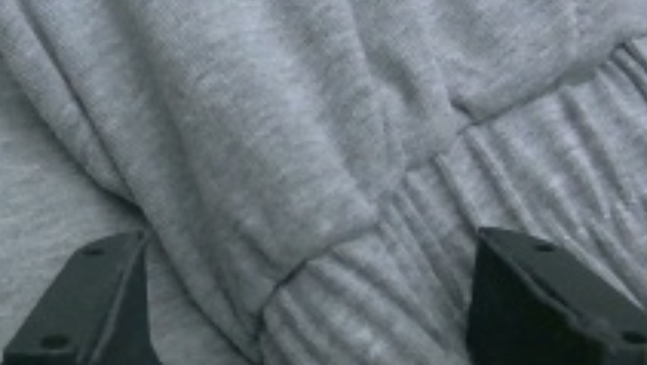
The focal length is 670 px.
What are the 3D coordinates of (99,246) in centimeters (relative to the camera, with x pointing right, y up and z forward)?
(-3.0, -0.9, 8.6)

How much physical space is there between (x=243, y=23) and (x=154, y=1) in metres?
0.013

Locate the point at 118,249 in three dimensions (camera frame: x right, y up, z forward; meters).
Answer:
(-0.027, -0.009, 0.085)

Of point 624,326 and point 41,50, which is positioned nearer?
point 624,326

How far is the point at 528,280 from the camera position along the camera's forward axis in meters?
0.082

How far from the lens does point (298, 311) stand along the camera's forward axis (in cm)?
8.7

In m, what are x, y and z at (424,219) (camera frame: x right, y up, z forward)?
(0.014, -0.005, 0.097)

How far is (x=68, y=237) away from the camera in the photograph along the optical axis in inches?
3.71

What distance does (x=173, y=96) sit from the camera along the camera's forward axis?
9.1 centimetres

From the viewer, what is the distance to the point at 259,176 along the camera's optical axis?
88 millimetres

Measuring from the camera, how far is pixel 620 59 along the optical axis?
0.362 ft

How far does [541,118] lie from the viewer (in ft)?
0.345

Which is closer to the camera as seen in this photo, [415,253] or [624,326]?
[624,326]

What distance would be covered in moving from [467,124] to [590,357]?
4.3 cm

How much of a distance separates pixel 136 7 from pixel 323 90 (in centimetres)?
2.9

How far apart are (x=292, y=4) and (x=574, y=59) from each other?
44 mm

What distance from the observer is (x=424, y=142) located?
3.90 inches

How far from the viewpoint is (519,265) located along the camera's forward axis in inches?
3.35

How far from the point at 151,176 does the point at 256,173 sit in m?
0.017

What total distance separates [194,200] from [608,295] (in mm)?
54
